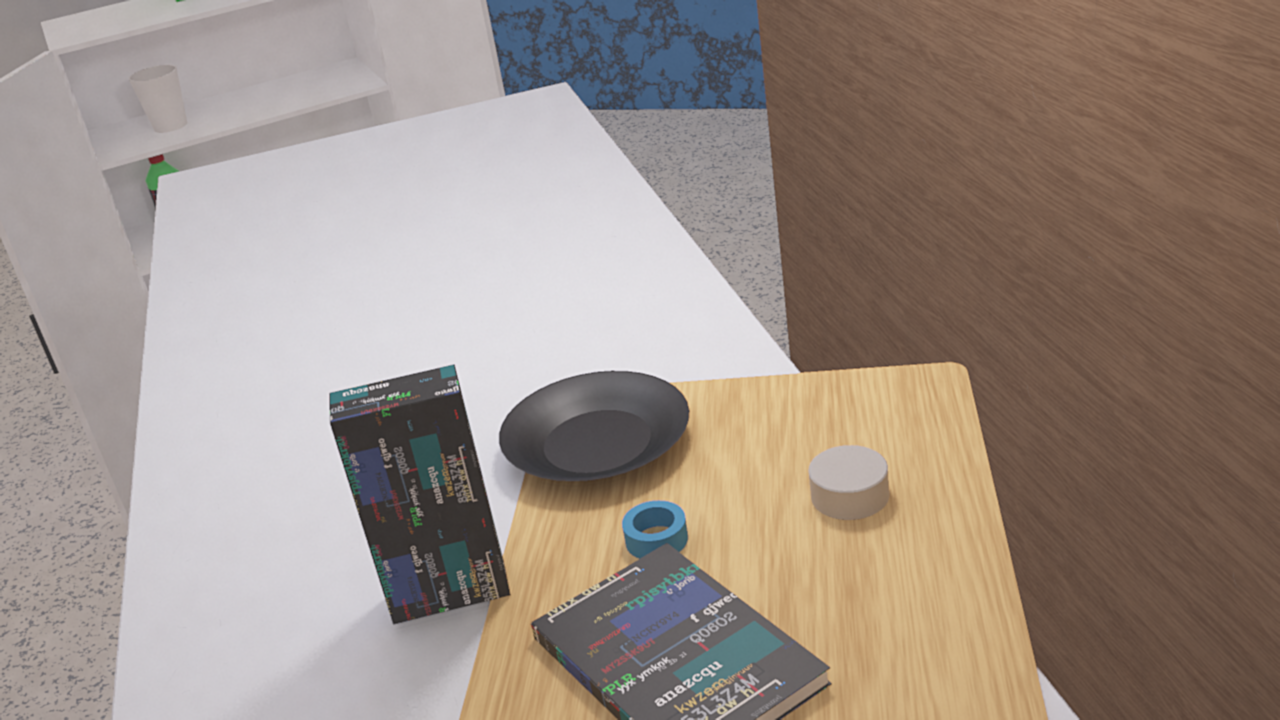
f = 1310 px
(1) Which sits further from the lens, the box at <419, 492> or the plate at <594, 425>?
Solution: the plate
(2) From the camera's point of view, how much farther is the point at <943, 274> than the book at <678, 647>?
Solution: approximately 70.0 centimeters
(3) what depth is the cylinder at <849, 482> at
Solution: approximately 97.2 centimeters
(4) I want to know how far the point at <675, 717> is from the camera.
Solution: approximately 81.5 centimeters
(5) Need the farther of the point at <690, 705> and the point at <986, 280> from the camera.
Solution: the point at <986, 280>
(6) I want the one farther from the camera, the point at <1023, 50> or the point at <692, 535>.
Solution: the point at <1023, 50>
